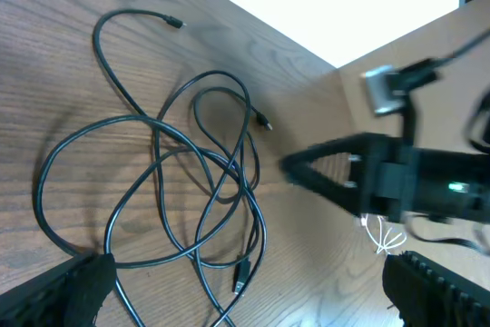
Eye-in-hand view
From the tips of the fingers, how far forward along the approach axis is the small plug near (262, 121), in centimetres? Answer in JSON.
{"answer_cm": 39.3}
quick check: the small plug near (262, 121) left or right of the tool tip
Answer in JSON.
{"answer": "right"}
